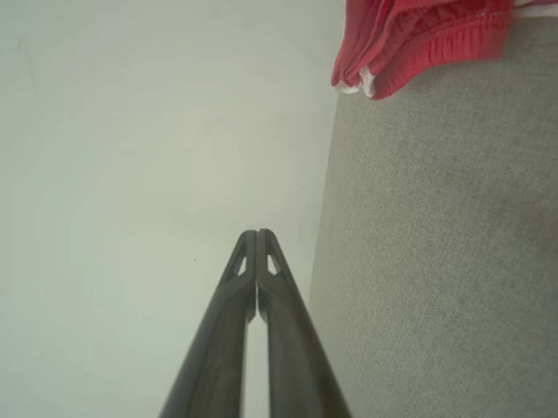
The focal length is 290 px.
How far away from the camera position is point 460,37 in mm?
136

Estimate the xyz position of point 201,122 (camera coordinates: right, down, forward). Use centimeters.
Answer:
(-14.8, -16.5, 54.9)

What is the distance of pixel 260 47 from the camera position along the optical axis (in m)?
0.517

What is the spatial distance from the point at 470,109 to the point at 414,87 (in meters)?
0.071

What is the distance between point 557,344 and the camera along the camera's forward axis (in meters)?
0.120

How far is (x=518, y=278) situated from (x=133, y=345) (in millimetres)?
826

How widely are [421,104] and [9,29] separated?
0.652m

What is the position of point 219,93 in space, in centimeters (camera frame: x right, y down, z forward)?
(-11.0, -21.3, 53.6)

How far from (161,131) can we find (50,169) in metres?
0.241

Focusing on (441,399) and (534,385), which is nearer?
(534,385)

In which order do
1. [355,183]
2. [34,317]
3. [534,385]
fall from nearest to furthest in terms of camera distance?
[534,385] → [355,183] → [34,317]

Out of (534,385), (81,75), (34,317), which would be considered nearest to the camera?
(534,385)

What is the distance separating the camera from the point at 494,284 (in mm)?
152

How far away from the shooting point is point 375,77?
8.31 inches

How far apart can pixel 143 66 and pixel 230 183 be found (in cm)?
25.7

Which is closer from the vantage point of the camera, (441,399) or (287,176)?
(441,399)

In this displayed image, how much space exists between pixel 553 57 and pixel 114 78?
589 millimetres

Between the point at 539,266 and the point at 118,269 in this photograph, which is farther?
the point at 118,269

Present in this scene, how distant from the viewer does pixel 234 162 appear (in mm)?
578

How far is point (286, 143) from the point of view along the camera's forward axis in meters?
0.573

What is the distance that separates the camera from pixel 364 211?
1.034 ft

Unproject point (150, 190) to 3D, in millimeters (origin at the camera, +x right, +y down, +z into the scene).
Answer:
(-267, -39, 582)

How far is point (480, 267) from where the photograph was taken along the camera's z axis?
0.161 m
